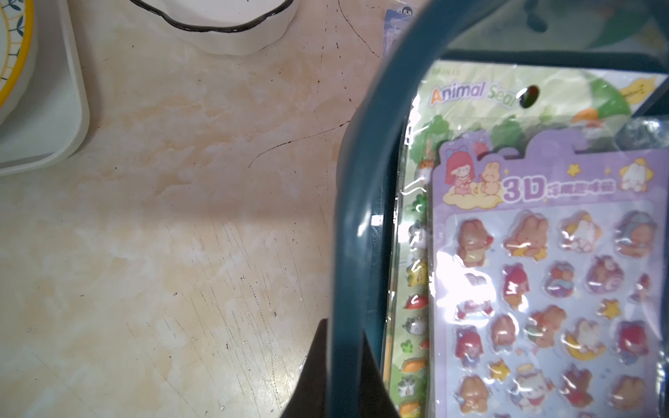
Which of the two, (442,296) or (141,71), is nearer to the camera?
(442,296)

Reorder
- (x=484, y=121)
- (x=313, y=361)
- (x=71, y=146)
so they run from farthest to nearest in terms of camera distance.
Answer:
(x=71, y=146) → (x=484, y=121) → (x=313, y=361)

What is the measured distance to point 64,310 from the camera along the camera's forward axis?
16.3cm

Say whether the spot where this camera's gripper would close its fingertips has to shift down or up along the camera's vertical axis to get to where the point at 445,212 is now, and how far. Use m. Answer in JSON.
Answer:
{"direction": "up", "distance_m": 0.046}

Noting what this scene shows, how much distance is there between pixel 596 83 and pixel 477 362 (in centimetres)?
12.4

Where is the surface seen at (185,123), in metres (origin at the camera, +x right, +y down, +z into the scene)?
(-0.120, -0.059, 0.186)

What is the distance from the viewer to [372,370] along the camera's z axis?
6.8cm

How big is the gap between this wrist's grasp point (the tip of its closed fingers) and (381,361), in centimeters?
3.7

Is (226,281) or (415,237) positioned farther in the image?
(226,281)

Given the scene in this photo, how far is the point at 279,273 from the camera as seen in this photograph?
0.19 m

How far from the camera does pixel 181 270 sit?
177mm

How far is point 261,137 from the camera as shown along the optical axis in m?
0.19

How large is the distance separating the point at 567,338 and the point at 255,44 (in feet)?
0.86

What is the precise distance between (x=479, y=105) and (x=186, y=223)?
0.20 metres

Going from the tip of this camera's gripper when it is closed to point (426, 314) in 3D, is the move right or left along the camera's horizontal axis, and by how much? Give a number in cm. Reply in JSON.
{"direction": "right", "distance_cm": 4.3}

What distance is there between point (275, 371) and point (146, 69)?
0.802ft

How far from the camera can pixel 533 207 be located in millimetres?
101

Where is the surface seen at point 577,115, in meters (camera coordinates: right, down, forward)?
(0.099, -0.033, 0.095)

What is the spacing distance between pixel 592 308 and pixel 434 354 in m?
0.08

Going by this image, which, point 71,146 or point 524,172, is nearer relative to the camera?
point 524,172

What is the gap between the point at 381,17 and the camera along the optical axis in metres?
0.22

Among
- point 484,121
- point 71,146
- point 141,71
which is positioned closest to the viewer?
point 484,121

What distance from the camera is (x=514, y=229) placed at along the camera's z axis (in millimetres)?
103

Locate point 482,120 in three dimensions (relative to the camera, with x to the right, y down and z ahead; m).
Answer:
(0.061, -0.032, 0.097)

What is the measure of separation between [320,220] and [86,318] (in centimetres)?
17.9

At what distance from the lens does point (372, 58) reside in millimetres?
215

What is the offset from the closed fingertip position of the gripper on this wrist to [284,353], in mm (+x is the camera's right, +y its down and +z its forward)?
(-41, 61, 88)
